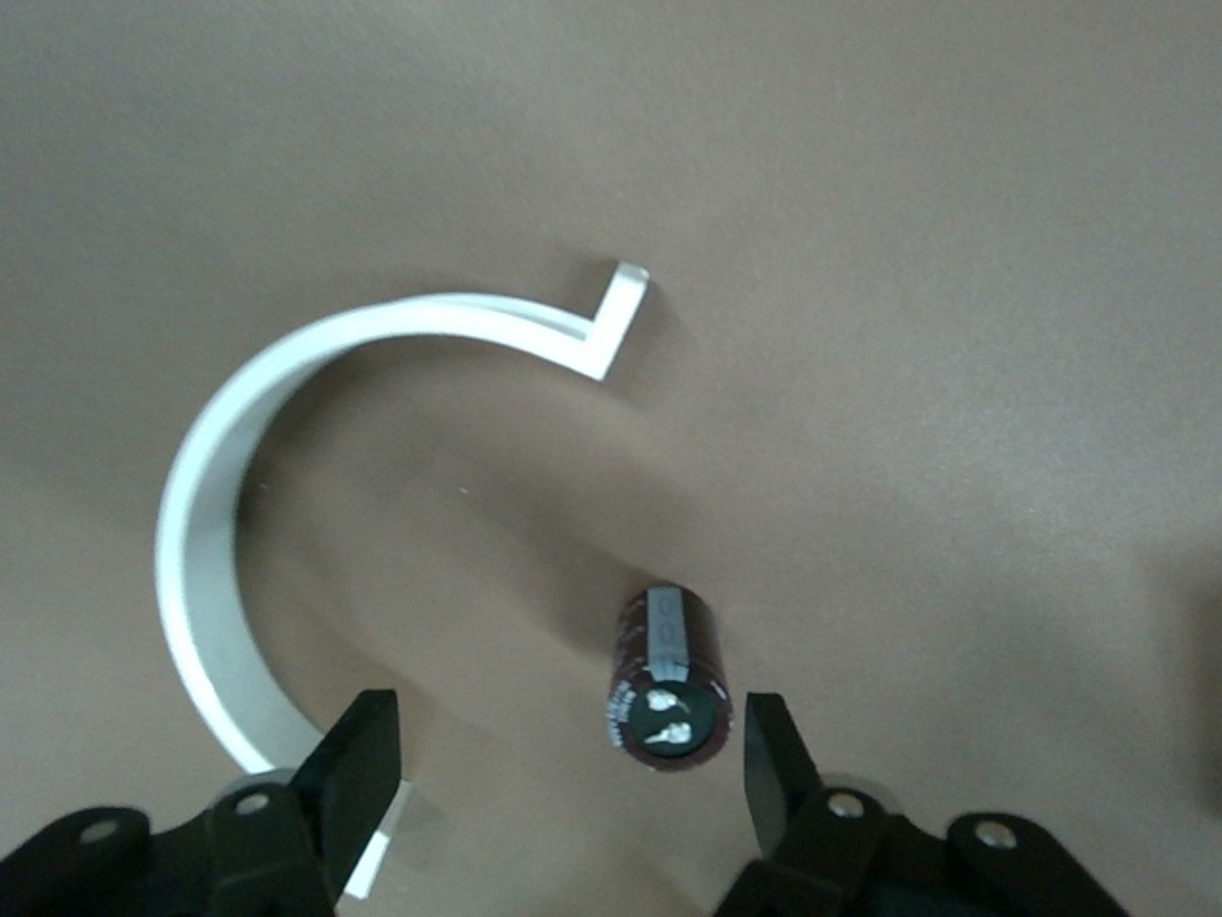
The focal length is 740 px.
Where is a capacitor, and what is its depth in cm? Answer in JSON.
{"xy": [669, 705], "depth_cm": 16.2}
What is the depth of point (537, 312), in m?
0.189
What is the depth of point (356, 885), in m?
0.205
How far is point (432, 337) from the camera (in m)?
0.195
